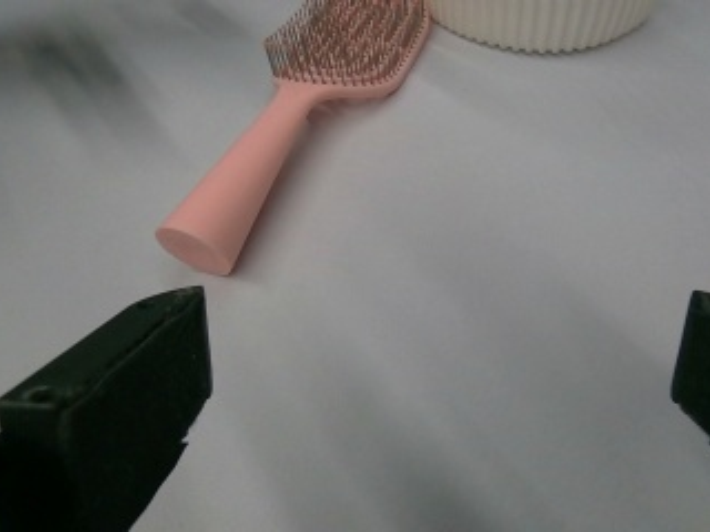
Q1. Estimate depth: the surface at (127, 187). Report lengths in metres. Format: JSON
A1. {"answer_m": 0.244}

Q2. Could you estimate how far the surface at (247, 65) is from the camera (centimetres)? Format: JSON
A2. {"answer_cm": 29.8}

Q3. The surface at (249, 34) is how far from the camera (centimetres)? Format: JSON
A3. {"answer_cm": 32.1}

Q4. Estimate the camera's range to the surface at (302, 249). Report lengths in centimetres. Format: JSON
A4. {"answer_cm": 20.2}

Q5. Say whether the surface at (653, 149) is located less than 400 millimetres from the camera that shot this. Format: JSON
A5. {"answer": true}

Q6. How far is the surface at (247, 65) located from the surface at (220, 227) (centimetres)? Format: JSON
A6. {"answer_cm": 15.8}

